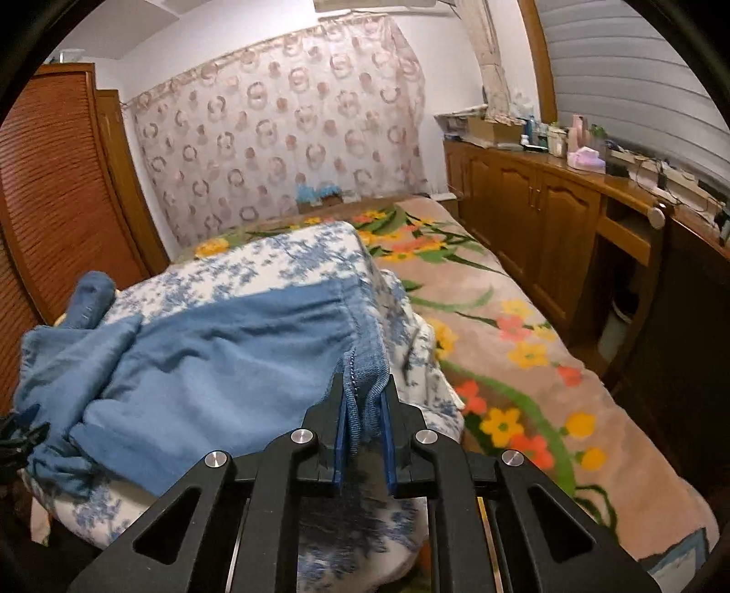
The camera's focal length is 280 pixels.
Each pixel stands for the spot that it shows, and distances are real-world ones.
### dist the spot at pixel (343, 151) to the spot at pixel (147, 368)?
202.0 centimeters.

### dist the spot at pixel (388, 537) to the spot at pixel (570, 161)?
134.9 centimeters.

### dist the spot at pixel (326, 262) to the spot at pixel (260, 204)?
197.9 centimeters.

